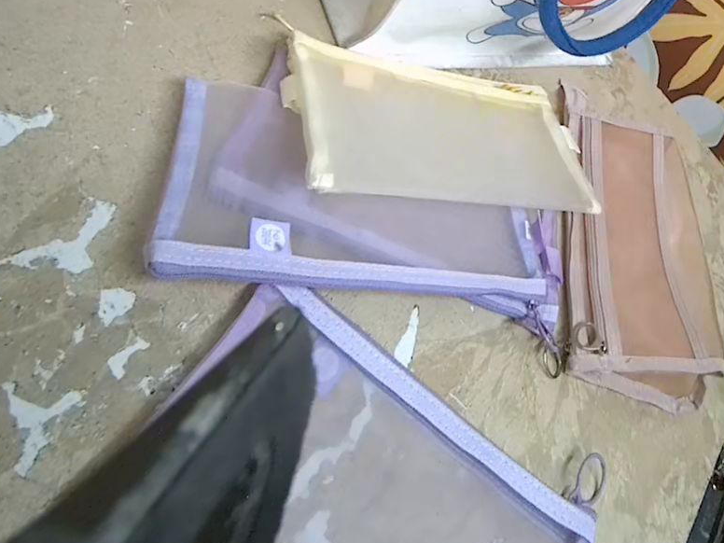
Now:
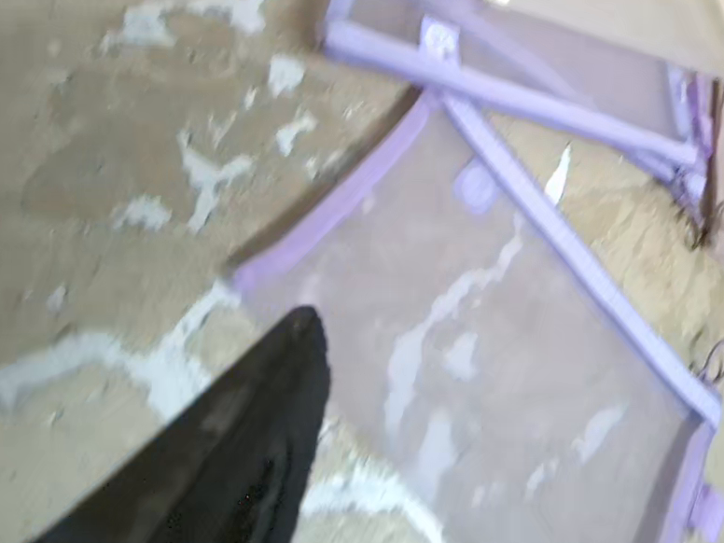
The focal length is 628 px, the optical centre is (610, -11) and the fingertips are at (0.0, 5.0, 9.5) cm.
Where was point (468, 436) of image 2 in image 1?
out of view
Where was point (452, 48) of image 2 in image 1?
[283, 242]
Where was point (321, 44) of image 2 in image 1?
[150, 268]
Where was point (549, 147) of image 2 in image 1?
[395, 313]
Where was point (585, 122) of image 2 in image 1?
[428, 281]
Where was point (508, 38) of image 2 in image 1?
[344, 220]
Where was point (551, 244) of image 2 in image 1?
[404, 405]
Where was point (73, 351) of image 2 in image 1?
out of view
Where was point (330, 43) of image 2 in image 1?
[158, 265]
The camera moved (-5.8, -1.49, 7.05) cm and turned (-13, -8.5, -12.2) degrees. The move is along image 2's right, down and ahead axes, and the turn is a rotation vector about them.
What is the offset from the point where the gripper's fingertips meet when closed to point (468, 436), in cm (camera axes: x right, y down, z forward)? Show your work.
Match in image 1: out of view, so can't triangulate
Estimated depth ≈ 24.1 cm
Right of the camera ≈ -5.4 cm
Down from the camera ≈ 16.1 cm
Offset = (right, down, depth) - fingertips = (-5.4, 16.1, 24.1) - (0.0, 5.0, 9.5) = (-5.4, 11.1, 14.6) cm
Between the fingers? no
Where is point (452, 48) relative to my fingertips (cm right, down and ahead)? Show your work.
Match in image 1: (283, 242)
Lens distortion: small
With the camera's turn undone = (283, 242) rotated by (13, 8.5, 12.2) degrees = (380, 22)
Disparity in x = 380 - 452 = -72 px
Pixels from centre = 380 - 610 = -230 px
Depth = (focal length × move right - pixels from centre × move ahead) / disparity = (628 × (-5.8) - (-230) × 7.05) / (-72) = (-3642.4 - (-1621.5)) / (-72) = -2020.9 / (-72) = 28.1 cm
Right of the camera = (x - centre x) × depth / focal length = (452 - 610) × 28.1 / 628 = -7.1 cm
Down from the camera = (y - centre y) × depth / focal length = (48 - (-11)) × 28.1 / 628 = 2.6 cm
Offset = (right, down, depth) - fingertips = (-7.1, 2.6, 28.1) - (0.0, 5.0, 9.5) = (-7.1, -2.4, 18.6) cm
Between the fingers? no
